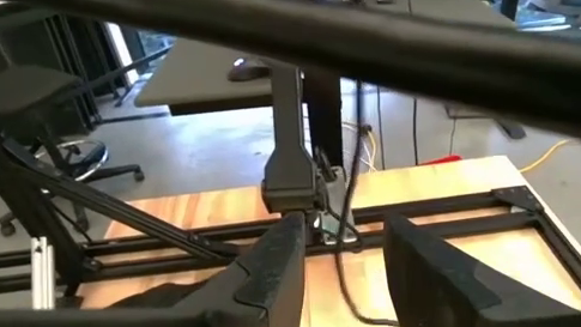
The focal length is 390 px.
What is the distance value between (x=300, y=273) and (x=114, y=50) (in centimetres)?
311.5

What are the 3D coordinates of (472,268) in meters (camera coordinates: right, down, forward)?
(0.034, 0.019, 0.070)

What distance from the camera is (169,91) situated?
838 millimetres

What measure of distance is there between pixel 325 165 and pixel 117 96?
2.707 m

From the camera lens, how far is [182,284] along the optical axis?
0.586 metres

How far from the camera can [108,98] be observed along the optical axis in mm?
2962

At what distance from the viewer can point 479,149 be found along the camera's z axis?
1986 millimetres

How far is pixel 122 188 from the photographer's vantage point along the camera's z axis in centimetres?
209.7

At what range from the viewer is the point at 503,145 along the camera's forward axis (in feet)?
6.519

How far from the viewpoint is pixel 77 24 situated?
2.473m

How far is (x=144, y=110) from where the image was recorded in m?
2.783

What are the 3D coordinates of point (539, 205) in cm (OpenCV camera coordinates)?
(39.4, 6.7, 58.9)

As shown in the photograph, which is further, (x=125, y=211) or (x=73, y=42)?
(x=73, y=42)

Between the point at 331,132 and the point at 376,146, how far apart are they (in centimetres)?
134.2

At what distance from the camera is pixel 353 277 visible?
55.9 cm

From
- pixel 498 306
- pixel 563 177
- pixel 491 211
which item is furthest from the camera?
pixel 563 177

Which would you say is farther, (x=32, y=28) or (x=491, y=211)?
(x=32, y=28)

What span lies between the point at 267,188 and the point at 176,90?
0.416 metres

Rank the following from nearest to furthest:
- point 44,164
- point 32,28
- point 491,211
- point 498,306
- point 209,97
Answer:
point 498,306 → point 44,164 → point 491,211 → point 209,97 → point 32,28

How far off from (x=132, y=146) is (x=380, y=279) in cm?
218.6

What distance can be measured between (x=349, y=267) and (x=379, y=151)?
1.577 meters

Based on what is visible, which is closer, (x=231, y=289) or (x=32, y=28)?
(x=231, y=289)

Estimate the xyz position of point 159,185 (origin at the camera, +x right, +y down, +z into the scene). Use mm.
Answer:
(-688, 114, 2077)
